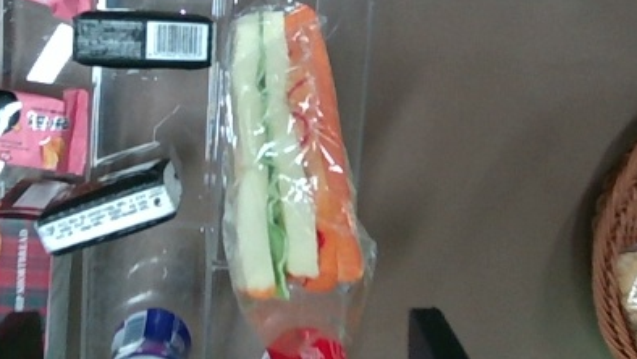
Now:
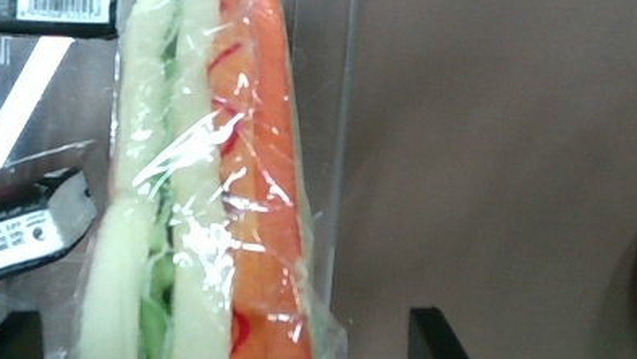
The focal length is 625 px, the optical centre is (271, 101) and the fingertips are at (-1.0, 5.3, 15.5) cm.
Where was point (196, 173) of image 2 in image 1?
[288, 155]
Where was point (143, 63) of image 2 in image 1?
[248, 91]
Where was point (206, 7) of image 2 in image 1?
[280, 54]
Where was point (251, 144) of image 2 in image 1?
[317, 138]
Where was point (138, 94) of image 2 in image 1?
[248, 110]
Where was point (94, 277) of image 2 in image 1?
[240, 213]
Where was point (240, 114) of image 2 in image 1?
[309, 120]
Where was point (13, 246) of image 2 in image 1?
[140, 211]
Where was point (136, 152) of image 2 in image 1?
[251, 145]
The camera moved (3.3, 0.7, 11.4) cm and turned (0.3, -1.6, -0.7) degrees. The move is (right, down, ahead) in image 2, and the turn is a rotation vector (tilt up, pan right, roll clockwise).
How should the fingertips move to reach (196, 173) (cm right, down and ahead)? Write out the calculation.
In image 1: (288, 155)
Lens distortion: small
Corrected for the turn = (288, 155) rotated by (-0.3, 1.6, 0.7) degrees = (305, 159)
Shift in x = 305 - 196 = 109 px
Pixels from centre = 305 - 271 = 34 px
Depth = (focal length × move right - pixels from centre × move ahead) / shift = (625 × 3.3 - 34 × 11.4) / 109 = (2062.5 - 387.6) / 109 = 1674.9 / 109 = 15.4 cm
Right of the camera = (x - centre x) × depth / focal length = (196 - 271) × 15.4 / 625 = -1.8 cm
Down from the camera = (y - centre y) × depth / focal length = (173 - 101) × 15.4 / 625 = 1.8 cm
From the fingertips = (right, down, depth) - fingertips = (-1.8, 1.8, 15.4) - (-1.0, 5.3, 15.5) = (-0.8, -3.5, -0.1) cm
Between the fingers? no
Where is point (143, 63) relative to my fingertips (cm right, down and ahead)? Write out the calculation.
In image 1: (248, 91)
Lens distortion: small
Corrected for the turn = (248, 91) rotated by (-0.3, 1.6, 0.7) degrees = (266, 94)
Shift in x = 266 - 143 = 123 px
Pixels from centre = 266 - 271 = -5 px
Depth = (focal length × move right - pixels from centre × move ahead) / shift = (625 × 3.3 - (-5) × 11.4) / 123 = (2062.5 - (-57)) / 123 = 2119.5 / 123 = 17.2 cm
Right of the camera = (x - centre x) × depth / focal length = (143 - 271) × 17.2 / 625 = -3.5 cm
Down from the camera = (y - centre y) × depth / focal length = (63 - 101) × 17.2 / 625 = -1.0 cm
From the fingertips = (right, down, depth) - fingertips = (-3.5, -1.0, 17.2) - (-1.0, 5.3, 15.5) = (-2.5, -6.3, 1.7) cm
Between the fingers? no
